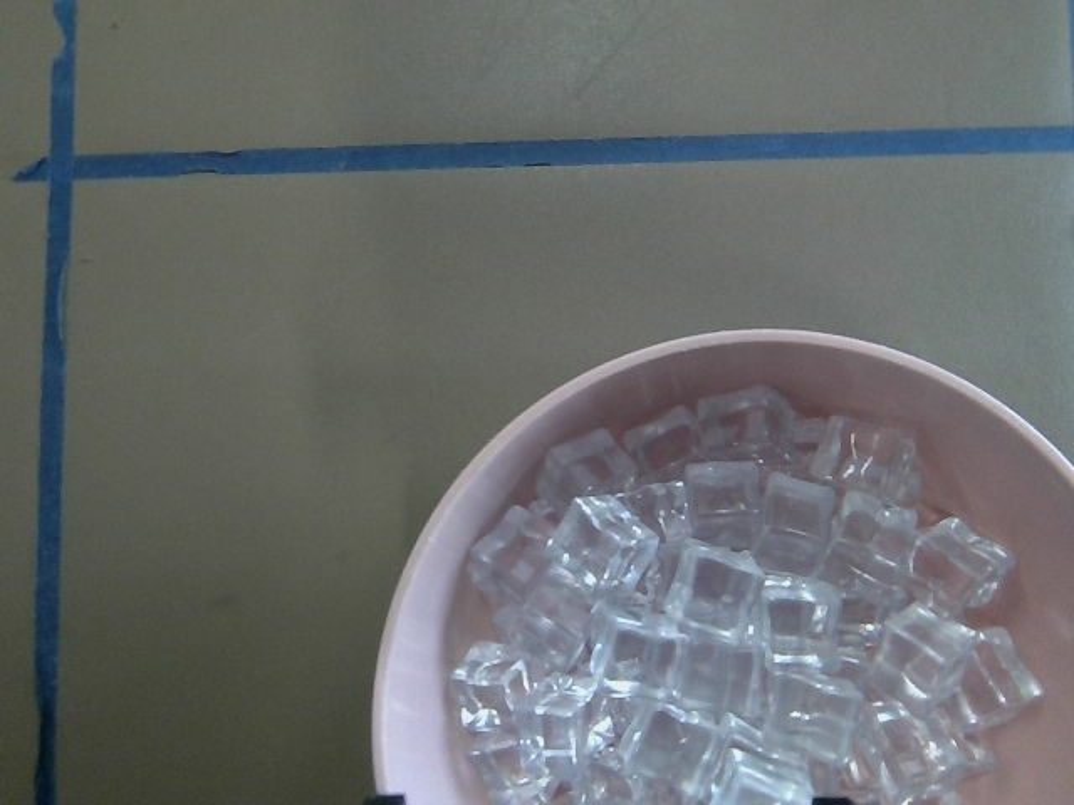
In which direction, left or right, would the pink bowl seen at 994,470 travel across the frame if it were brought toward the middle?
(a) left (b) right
(a)
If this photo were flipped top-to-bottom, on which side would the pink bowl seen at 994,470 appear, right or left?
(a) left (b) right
(b)
